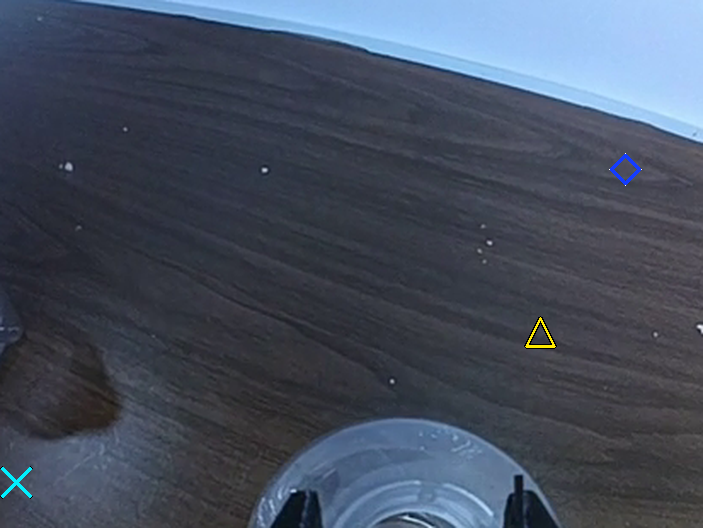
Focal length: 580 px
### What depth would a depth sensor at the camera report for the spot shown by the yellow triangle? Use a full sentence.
The spot shown by the yellow triangle sits 0.294 m from the camera.

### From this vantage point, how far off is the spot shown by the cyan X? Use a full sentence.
Relative to the camera, the spot shown by the cyan X sits at a depth of 0.249 m.

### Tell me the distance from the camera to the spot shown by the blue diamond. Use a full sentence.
Looking through the camera, the spot shown by the blue diamond is about 0.354 m away.

